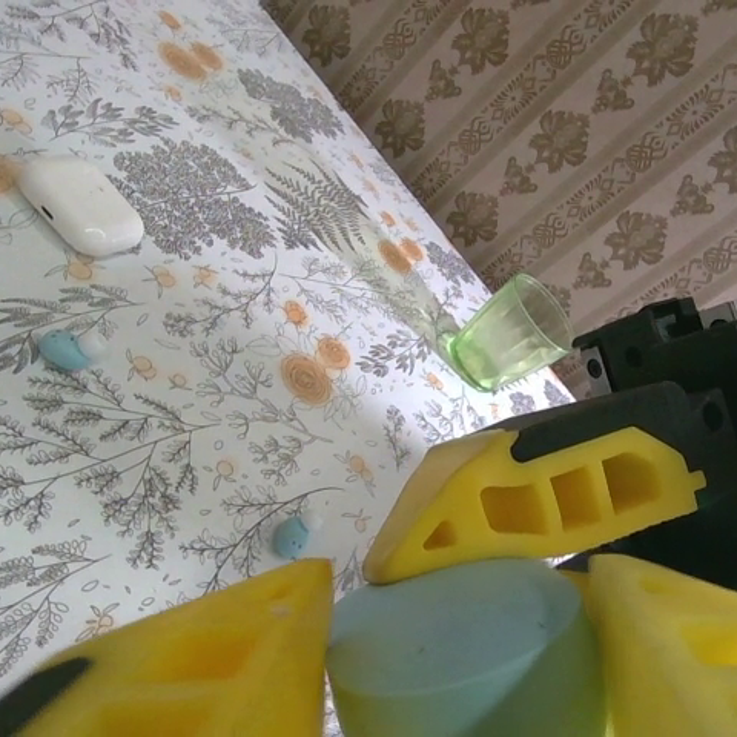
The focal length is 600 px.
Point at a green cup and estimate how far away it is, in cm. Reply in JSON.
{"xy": [518, 333], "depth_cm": 49.9}
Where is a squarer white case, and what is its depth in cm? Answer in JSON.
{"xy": [71, 192], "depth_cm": 31.3}
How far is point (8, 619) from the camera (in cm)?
21.4
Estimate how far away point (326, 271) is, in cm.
47.9
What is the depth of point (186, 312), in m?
0.352
